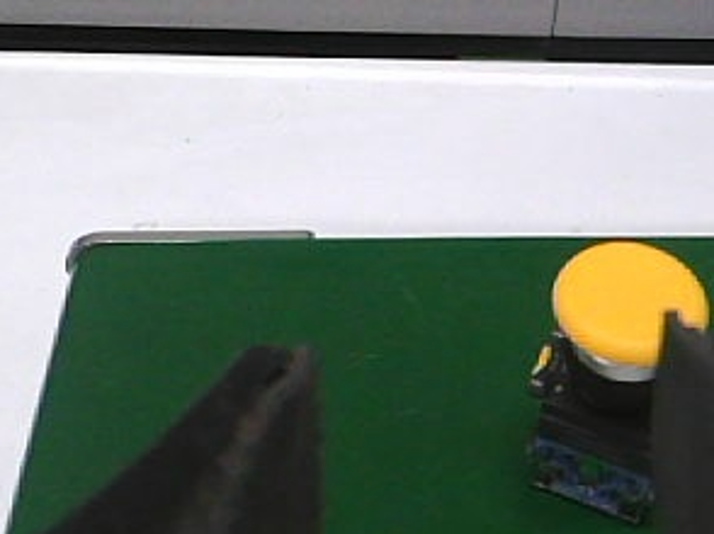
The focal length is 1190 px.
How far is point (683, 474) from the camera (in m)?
0.116
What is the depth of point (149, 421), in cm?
34.7
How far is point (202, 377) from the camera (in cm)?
36.0
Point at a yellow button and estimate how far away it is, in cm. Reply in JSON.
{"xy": [622, 341], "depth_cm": 28.1}
